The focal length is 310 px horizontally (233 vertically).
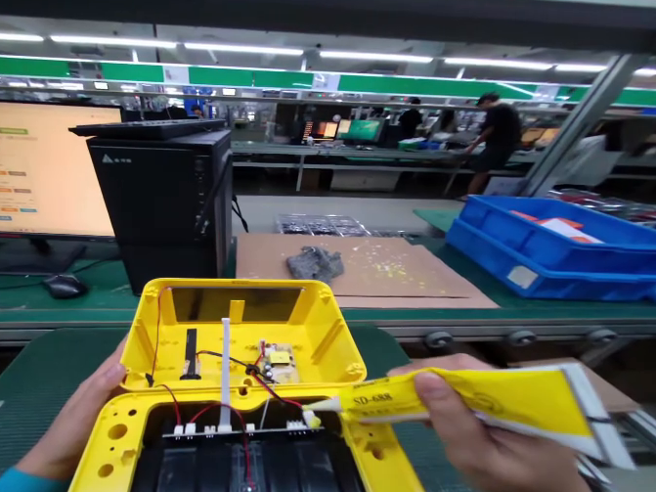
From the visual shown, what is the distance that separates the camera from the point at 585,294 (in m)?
0.78

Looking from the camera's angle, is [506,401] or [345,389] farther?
[345,389]

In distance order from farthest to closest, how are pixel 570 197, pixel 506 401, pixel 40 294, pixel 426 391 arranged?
pixel 570 197, pixel 40 294, pixel 426 391, pixel 506 401

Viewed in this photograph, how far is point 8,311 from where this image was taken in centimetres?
41.3

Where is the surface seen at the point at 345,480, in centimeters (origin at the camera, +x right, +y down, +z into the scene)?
(1.4, 22.8, 21.3)

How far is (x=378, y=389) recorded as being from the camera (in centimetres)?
20.3

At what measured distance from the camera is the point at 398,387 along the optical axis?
0.20 meters

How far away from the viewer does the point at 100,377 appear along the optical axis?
0.21 meters

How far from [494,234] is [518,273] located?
0.438 feet

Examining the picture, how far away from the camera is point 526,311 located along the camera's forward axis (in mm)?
733

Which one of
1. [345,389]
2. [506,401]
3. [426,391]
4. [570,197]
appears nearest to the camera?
[506,401]

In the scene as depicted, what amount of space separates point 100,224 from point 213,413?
0.54 meters

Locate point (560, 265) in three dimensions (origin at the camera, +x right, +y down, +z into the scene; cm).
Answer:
(43.8, 5.8, 72.4)

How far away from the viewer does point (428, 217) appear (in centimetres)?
251.0

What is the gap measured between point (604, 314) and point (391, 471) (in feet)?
2.57

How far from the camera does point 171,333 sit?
1.329ft

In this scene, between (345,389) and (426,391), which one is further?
(345,389)

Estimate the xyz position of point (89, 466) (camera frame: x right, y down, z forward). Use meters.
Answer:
(-0.163, 0.205, 0.162)

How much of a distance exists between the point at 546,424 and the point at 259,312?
392 millimetres

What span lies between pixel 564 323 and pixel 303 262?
56.5cm

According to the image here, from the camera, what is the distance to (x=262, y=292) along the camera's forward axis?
1.661 ft

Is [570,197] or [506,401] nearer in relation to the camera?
[506,401]

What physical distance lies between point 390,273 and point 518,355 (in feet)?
1.46
